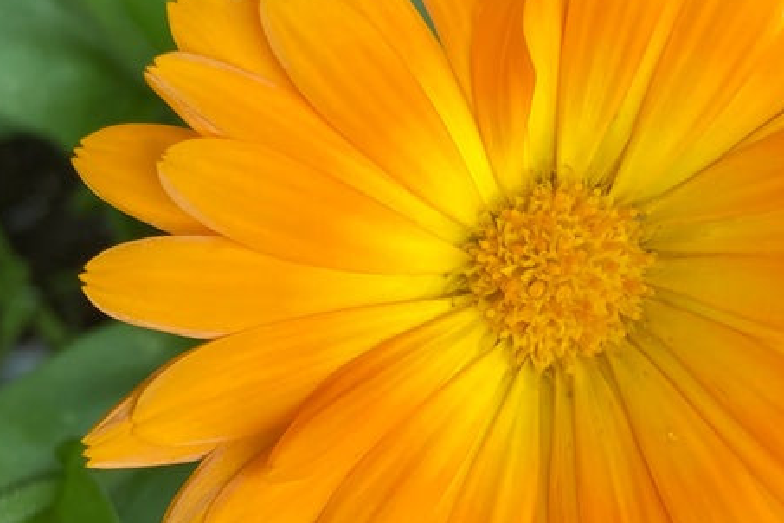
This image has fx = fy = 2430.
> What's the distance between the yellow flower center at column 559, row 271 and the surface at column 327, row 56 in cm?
roughly 3.2 cm
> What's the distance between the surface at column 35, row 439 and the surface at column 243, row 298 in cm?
roughly 5.9 cm
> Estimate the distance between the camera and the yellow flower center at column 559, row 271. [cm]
18.1 cm, roughly.
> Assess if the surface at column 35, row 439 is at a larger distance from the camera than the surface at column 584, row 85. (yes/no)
yes
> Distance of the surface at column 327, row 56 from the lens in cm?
Roughly 15.6 cm from the viewpoint.
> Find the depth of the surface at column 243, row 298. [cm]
It's 15.9 cm away.
